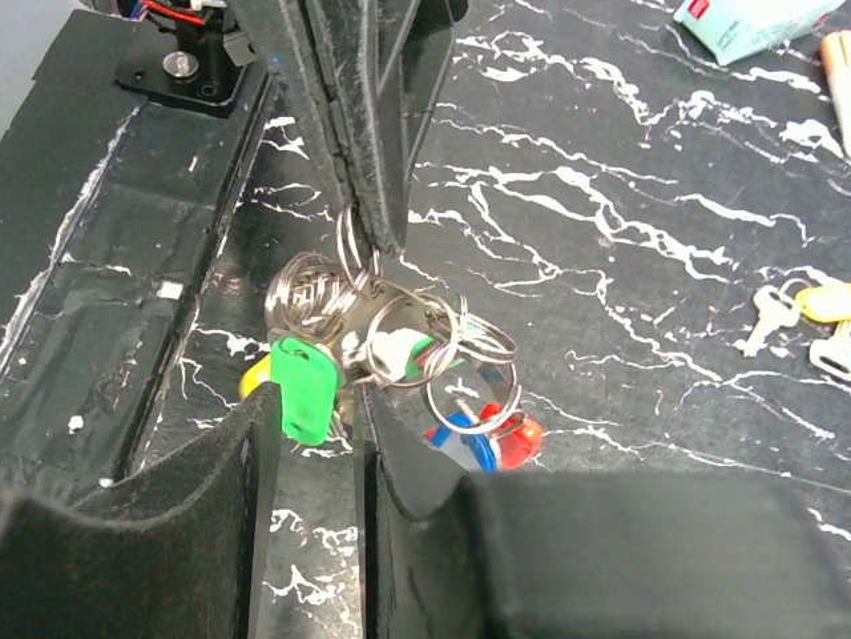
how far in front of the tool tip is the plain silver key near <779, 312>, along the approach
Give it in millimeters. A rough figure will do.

125 mm

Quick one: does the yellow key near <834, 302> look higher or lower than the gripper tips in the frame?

Higher

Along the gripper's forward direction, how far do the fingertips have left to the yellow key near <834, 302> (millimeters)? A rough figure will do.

132 mm

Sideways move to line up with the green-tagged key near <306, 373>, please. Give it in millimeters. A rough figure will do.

Left: 2 mm

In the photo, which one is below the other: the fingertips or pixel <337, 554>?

Pixel <337, 554>

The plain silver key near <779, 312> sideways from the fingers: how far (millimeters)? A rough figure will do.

Right: 254 mm

